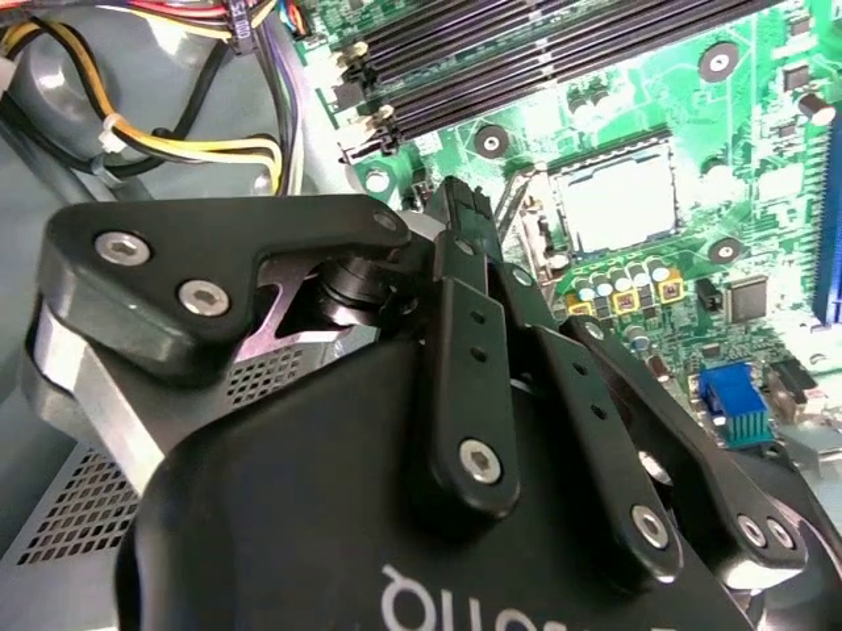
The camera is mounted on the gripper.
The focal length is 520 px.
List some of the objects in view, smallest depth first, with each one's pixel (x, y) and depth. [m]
yellow and black cable: [257, 150]; 0.150 m
green motherboard: [671, 195]; 0.189 m

